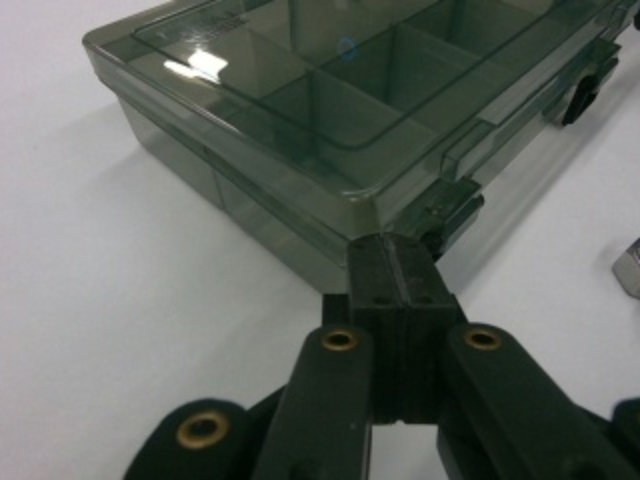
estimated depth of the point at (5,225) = 6.4 inches
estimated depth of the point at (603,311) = 5.6 inches
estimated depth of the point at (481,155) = 5.3 inches
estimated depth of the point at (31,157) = 7.3 inches
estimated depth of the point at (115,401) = 4.9 inches
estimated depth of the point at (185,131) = 5.5 inches
